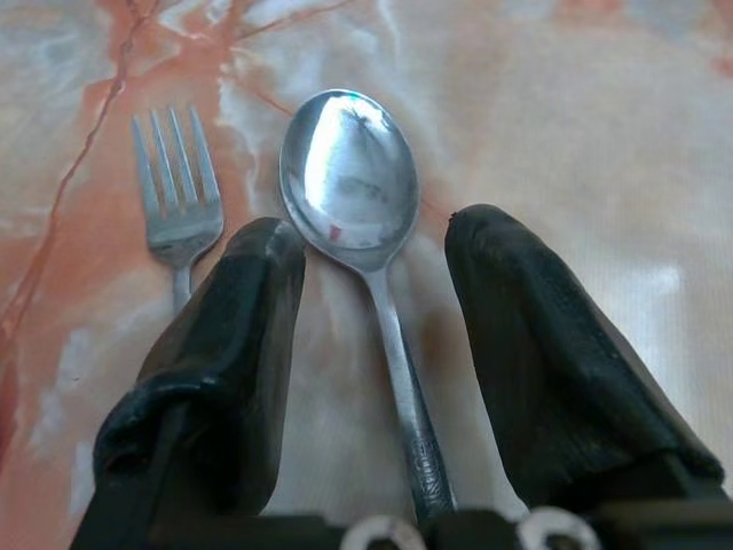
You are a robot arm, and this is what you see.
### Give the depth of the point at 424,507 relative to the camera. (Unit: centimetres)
Somewhere near 8.9 cm.

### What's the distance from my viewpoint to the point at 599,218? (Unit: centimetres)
About 13.7 cm from the camera.

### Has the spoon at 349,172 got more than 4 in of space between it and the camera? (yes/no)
yes

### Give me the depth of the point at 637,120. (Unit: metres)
The depth is 0.159 m.

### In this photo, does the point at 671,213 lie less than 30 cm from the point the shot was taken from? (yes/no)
yes

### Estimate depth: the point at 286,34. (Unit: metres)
About 0.193 m from the camera.

